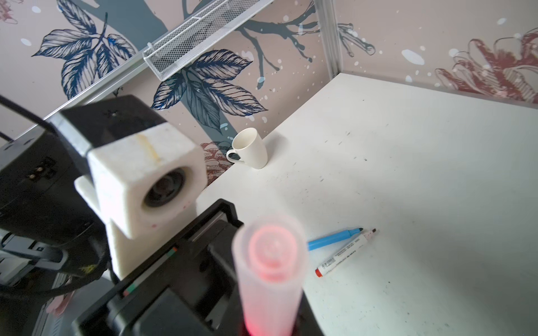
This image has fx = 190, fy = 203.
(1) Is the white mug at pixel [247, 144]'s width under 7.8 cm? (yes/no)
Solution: no
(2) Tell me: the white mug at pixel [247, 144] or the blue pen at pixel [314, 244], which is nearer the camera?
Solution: The blue pen is closest.
